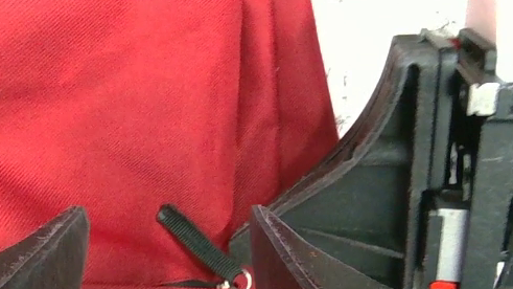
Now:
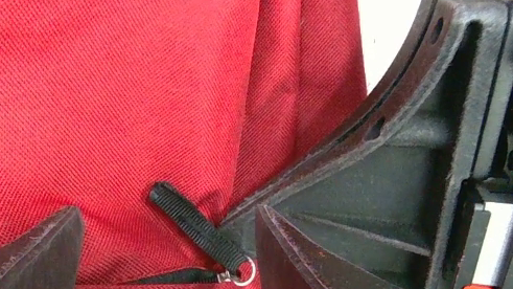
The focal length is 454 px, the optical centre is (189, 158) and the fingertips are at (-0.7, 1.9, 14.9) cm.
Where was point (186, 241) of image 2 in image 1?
[190, 256]
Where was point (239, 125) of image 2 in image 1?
[232, 158]
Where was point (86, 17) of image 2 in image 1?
[100, 72]
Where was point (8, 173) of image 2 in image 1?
[43, 195]
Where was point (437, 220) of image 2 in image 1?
[406, 227]
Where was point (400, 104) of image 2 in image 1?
[367, 131]
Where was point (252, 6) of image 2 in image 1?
[234, 60]
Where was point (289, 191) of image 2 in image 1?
[286, 206]
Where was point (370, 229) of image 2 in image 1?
[355, 238]
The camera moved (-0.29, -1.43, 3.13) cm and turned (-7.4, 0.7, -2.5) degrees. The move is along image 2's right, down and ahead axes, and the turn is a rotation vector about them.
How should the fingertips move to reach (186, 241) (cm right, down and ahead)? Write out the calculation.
Match in image 1: (190, 256)
Lens distortion: small
Corrected for the turn = (190, 256) rotated by (7.4, -0.7, 2.5) degrees = (182, 196)
Disparity in y = 196 - 241 = -45 px
Pixels from centre = 196 - 158 = 38 px
Depth = (focal length * move down - pixels from centre * move ahead) / disparity = (454 * (-1.43) - 38 * 3.13) / (-45) = (-649.22 - 118.94) / (-45) = -768.16 / (-45) = 17.1 cm
Right of the camera = (x - centre x) * depth / focal length = (186 - 189) * 17.1 / 454 = -0.1 cm
Down from the camera = (y - centre y) * depth / focal length = (241 - 158) * 17.1 / 454 = 3.1 cm
From the fingertips = (right, down, depth) - fingertips = (-0.1, 3.1, 17.1) - (-0.7, 1.9, 14.9) = (0.6, 1.2, 2.2) cm
Is that point where the fingertips would close? no
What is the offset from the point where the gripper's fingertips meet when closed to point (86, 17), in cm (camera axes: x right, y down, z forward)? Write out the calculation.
Match in image 1: (100, 72)
Lens distortion: small
Corrected for the turn = (100, 72) rotated by (7.4, -0.7, 2.5) degrees = (96, 5)
Disparity in y = 5 - 17 = -12 px
Pixels from centre = 5 - 158 = -153 px
Depth = (focal length * move down - pixels from centre * move ahead) / disparity = (454 * (-1.43) - (-153) * 3.13) / (-12) = (-649.22 - (-478.89)) / (-12) = -170.33 / (-12) = 14.2 cm
Right of the camera = (x - centre x) * depth / focal length = (86 - 189) * 14.2 / 454 = -3.2 cm
Down from the camera = (y - centre y) * depth / focal length = (17 - 158) * 14.2 / 454 = -4.4 cm
From the fingertips = (right, down, depth) - fingertips = (-3.2, -4.4, 14.2) - (-0.7, 1.9, 14.9) = (-2.5, -6.3, -0.7) cm
Is that point where the fingertips would close? no
